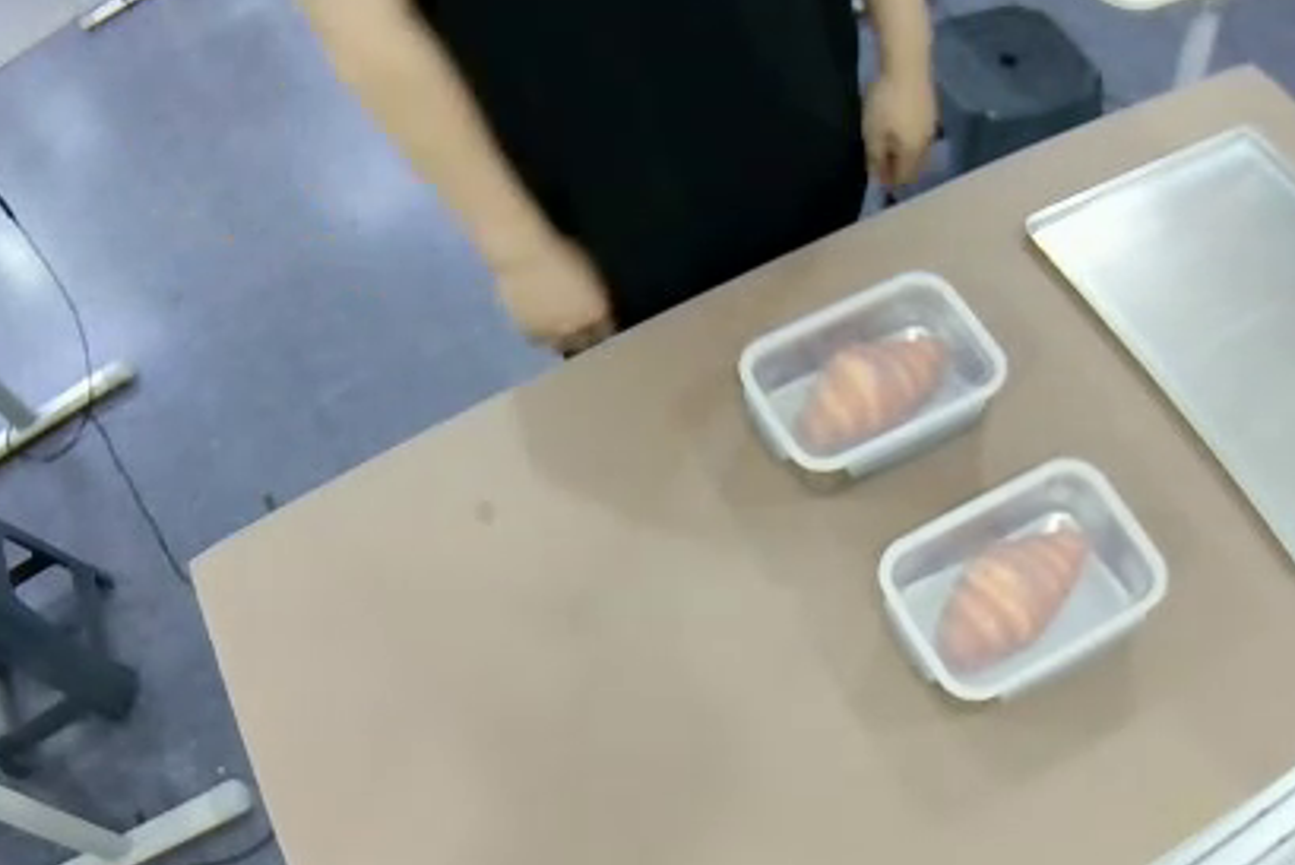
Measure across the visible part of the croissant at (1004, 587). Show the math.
True size ≈ 7.3 cm
Edge pixels: (976, 559), (1046, 628)
Size in the image = √((1046 − 976)² + (628 − 559)²) = 98 px
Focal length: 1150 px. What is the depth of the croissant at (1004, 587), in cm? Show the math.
Distance = focal length × true size / size in the image = 1150 × 7.3 / 98 = 85.7 cm
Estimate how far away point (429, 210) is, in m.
2.284
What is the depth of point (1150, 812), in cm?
75.6
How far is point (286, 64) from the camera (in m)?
2.581
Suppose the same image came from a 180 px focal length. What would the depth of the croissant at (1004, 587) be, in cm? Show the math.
Distance = focal length × true size / size in the image = 180 × 7.3 / 98 = 13.4 cm
